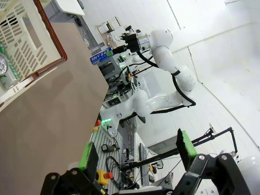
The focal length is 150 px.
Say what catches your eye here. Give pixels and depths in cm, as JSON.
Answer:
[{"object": "green can", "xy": [4, 65], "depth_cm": 21.8}, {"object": "Shopping basket", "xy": [34, 50], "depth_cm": 32.7}]

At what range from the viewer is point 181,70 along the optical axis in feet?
2.506

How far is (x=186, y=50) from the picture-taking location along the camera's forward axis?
423.6 centimetres

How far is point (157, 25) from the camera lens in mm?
3978

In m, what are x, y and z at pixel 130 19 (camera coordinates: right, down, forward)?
(0.007, -2.235, 3.947)

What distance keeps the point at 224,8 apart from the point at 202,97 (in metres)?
2.815

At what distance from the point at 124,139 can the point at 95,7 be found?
373.2cm

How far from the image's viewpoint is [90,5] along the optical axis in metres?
3.785

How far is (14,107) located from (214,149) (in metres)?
2.902

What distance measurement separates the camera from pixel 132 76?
3.184 meters

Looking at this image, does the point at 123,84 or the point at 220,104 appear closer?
the point at 123,84

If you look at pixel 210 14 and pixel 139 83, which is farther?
pixel 210 14

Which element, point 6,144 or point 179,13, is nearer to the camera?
point 6,144

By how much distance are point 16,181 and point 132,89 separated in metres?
2.718

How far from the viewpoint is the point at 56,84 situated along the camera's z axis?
0.584 m

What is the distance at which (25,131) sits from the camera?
0.353 m

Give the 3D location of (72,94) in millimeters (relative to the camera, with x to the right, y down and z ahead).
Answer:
(-270, -17, 681)

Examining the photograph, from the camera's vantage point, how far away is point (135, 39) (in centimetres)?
72.5
